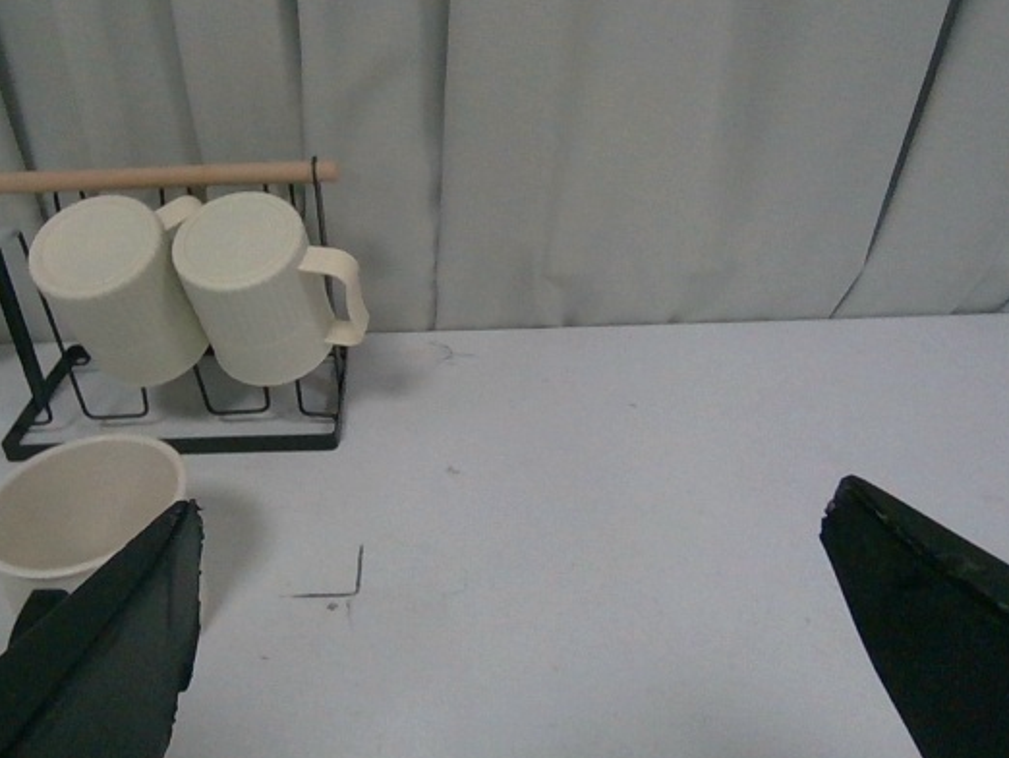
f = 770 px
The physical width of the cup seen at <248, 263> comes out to 8.7 centimetres.
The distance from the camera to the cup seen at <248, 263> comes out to 41.7 centimetres.
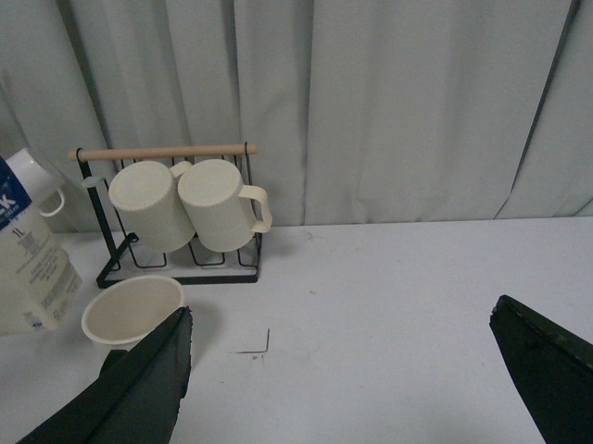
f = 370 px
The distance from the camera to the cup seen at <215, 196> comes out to 41.4 centimetres.
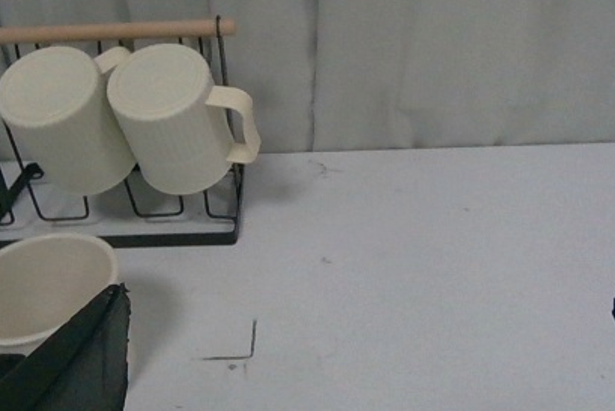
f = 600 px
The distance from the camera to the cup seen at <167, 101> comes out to 41.4 centimetres.
